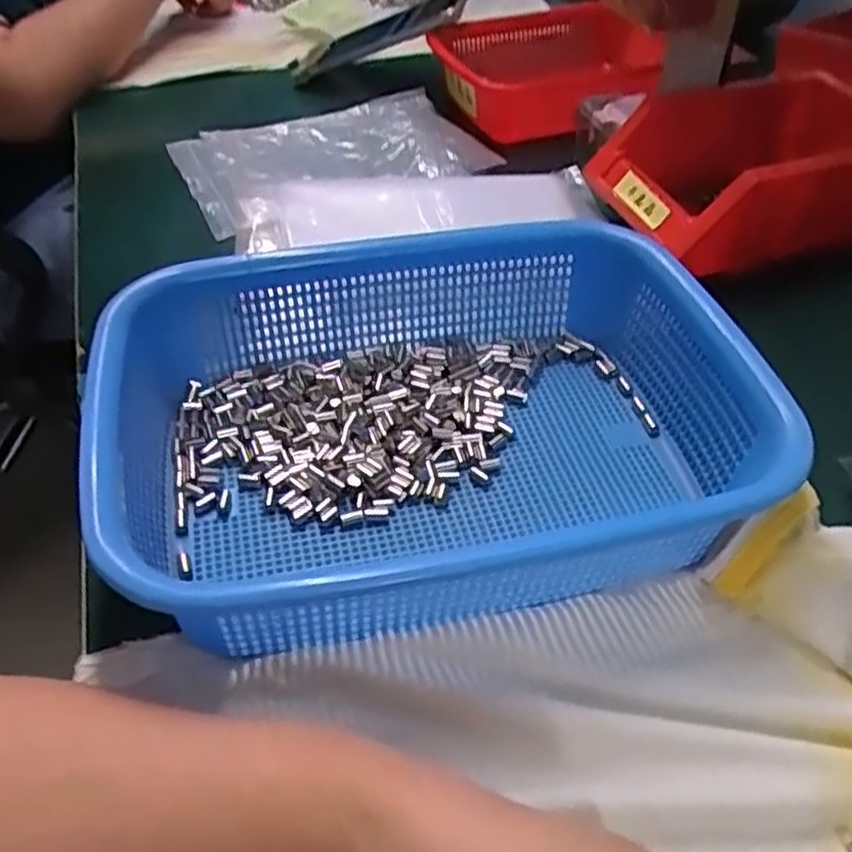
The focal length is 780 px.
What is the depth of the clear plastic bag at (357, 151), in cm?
61.7
